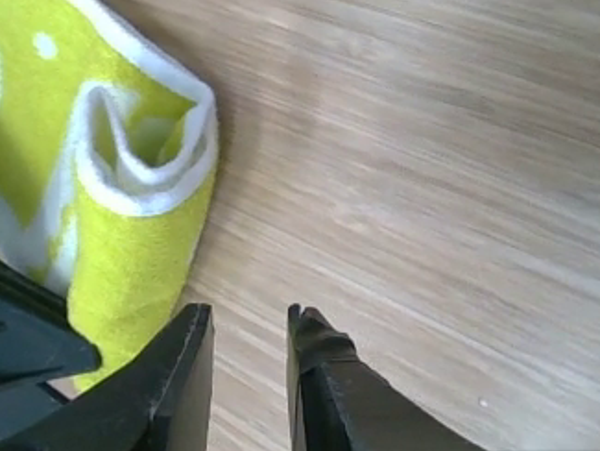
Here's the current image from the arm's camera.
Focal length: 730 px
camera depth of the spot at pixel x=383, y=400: 3.6 in.
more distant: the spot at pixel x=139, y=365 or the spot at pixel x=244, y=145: The spot at pixel x=244, y=145.
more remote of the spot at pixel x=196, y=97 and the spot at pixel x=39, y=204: The spot at pixel x=39, y=204.
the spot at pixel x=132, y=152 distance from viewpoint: 8.5 in.
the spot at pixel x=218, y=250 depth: 9.8 in.
